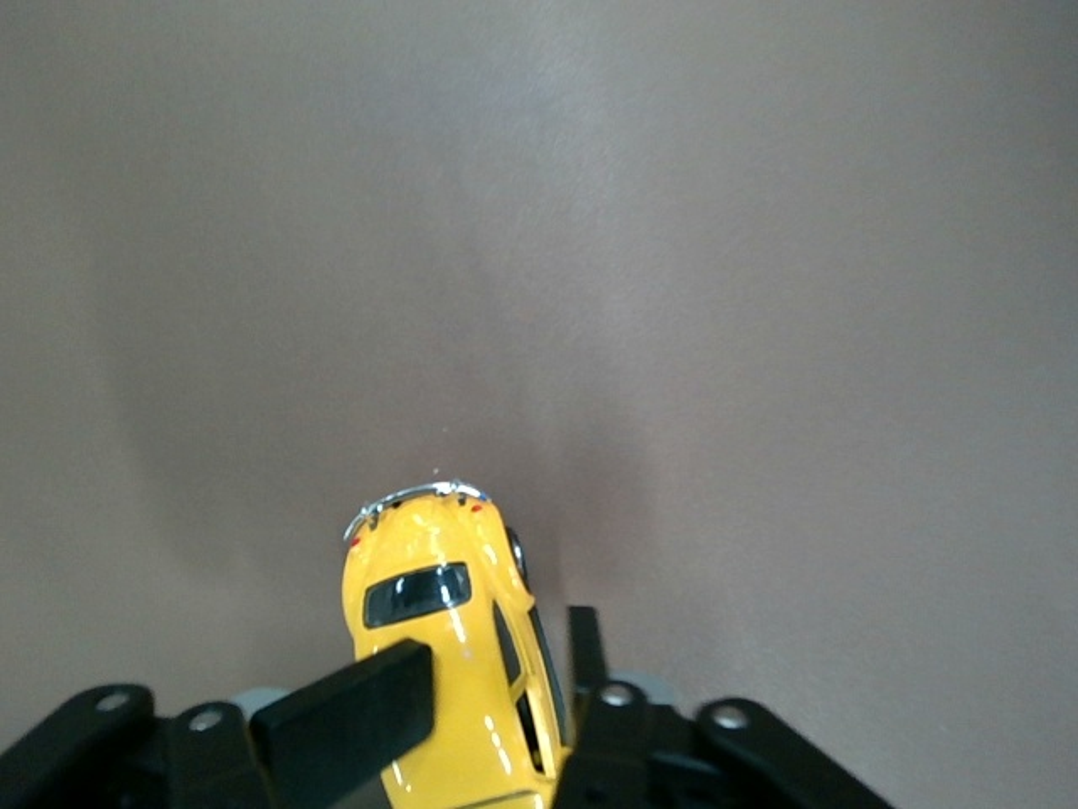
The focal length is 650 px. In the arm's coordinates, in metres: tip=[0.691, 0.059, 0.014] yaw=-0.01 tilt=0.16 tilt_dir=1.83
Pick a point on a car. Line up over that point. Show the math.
Car: pixel (435, 572)
Going straight down, the gripper lands at: (500, 644)
Gap right in the image ≈ -0.012 m
Gap up in the image ≈ 0.022 m
Image right, in the arm's axes = (cos(yaw), sin(yaw)) = (cos(-0.01), sin(-0.01)) = (1.000, -0.010)
Image up, in the arm's axes = (-sin(yaw), cos(yaw)) = (0.010, 1.000)
Move = gap right · image right + gap up · image up = -0.012 · (1.000, -0.010) + 0.022 · (0.010, 1.000) = (-0.012, 0.022) m
Target = tip + move = (0.691, 0.059) + (-0.012, 0.022) = (0.679, 0.081) m
Distance to move = √((-0.012)² + 0.022²) = 0.025 m
Already lined up (within 0.02 m)? 0.025 ≥ 0.02, so no
